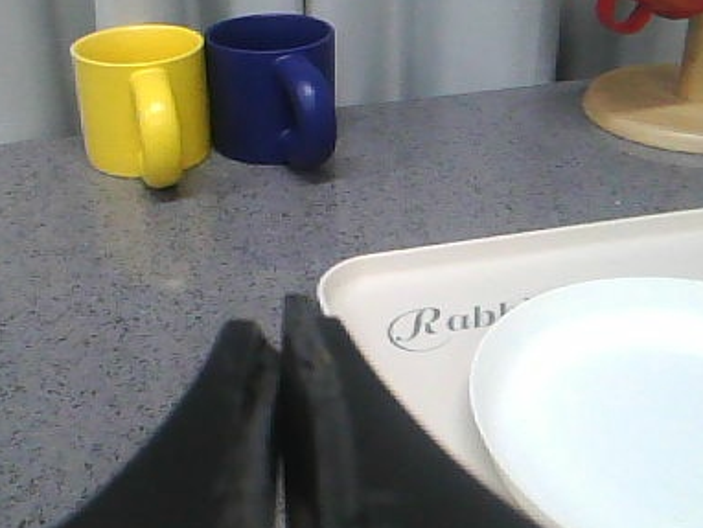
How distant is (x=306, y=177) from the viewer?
590 mm

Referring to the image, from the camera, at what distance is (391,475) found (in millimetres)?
81

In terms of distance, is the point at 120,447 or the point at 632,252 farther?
the point at 632,252

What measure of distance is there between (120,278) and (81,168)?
15.1 cm

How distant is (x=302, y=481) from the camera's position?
0.102m

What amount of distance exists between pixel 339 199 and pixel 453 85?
20.5cm

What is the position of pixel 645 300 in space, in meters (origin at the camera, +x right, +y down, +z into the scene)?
(0.136, 0.016, 0.440)

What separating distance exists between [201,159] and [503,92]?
256 millimetres

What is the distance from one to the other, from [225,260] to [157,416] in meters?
0.130

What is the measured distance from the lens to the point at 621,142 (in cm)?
63.2

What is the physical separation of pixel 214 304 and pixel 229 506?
0.392 m

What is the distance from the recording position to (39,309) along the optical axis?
459mm

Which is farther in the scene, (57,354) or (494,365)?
(57,354)

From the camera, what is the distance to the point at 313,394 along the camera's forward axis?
0.324 feet

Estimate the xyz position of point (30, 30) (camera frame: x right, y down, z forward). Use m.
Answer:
(-0.229, -0.166, 0.617)

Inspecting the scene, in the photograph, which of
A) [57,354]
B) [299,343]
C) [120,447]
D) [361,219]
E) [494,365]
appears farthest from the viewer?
[361,219]

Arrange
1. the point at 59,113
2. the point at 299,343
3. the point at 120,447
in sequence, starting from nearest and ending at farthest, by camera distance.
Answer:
the point at 299,343 → the point at 120,447 → the point at 59,113

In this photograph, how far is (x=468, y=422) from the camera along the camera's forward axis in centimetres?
38.9

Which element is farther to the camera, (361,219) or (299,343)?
(361,219)

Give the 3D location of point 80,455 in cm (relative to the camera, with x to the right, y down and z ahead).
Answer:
(-11.0, 7.7, 37.0)

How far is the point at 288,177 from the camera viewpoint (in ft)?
1.935

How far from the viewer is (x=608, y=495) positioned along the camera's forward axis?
355mm

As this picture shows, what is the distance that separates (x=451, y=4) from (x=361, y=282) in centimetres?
30.0
